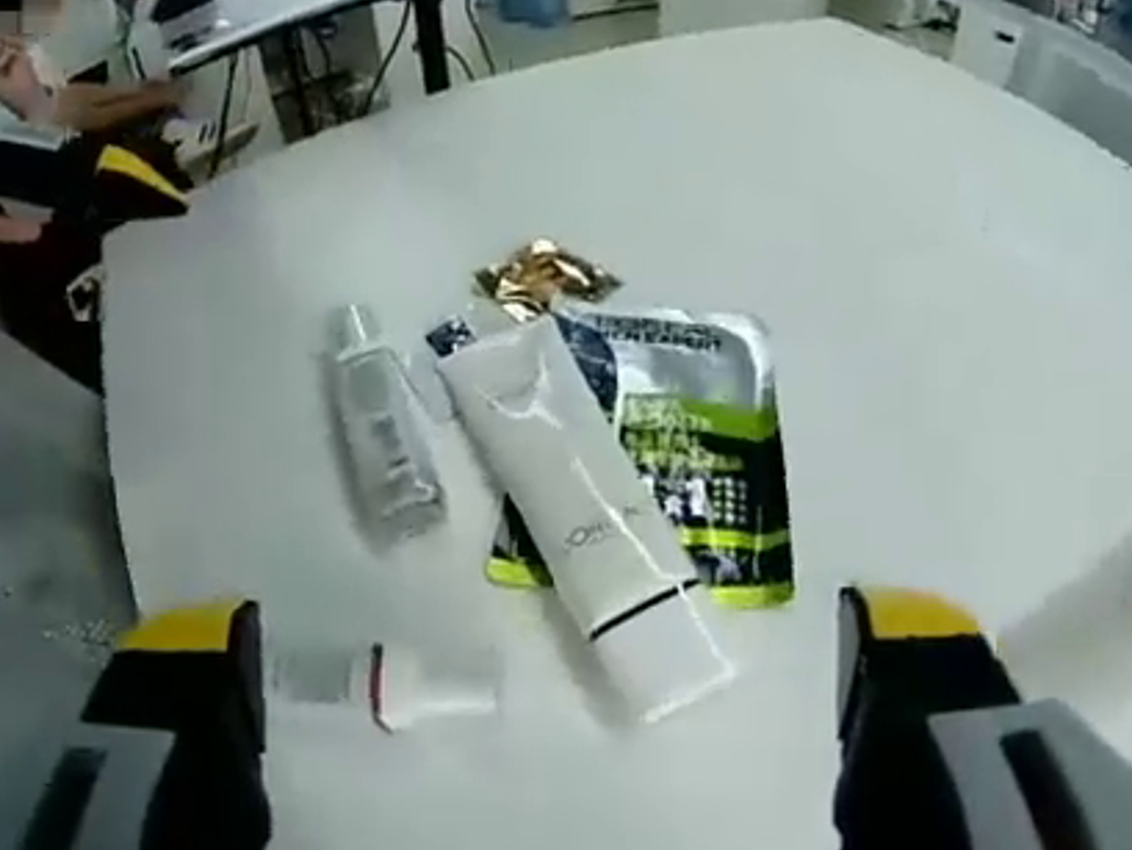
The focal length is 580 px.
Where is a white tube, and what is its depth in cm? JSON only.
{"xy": [618, 563], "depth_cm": 18.2}
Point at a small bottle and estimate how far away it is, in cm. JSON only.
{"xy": [397, 480], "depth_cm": 21.0}
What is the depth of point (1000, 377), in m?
0.264
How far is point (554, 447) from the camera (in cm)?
22.4
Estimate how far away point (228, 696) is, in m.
0.067
